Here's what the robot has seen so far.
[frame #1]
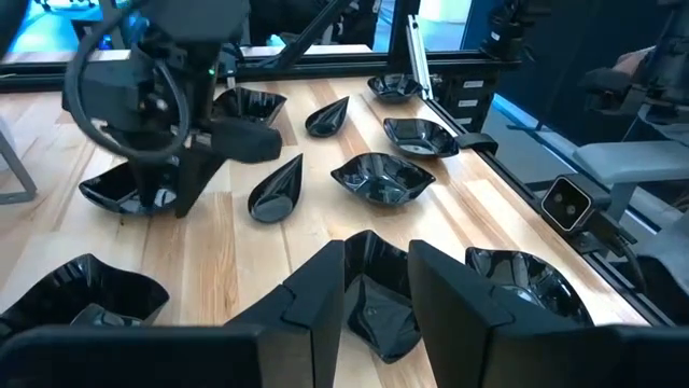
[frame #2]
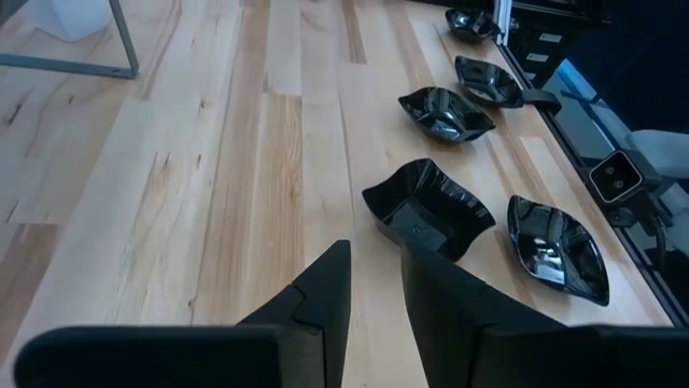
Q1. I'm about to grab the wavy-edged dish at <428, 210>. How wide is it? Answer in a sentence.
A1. From the image, the width of the wavy-edged dish at <428, 210> is estimated at 0.088m.

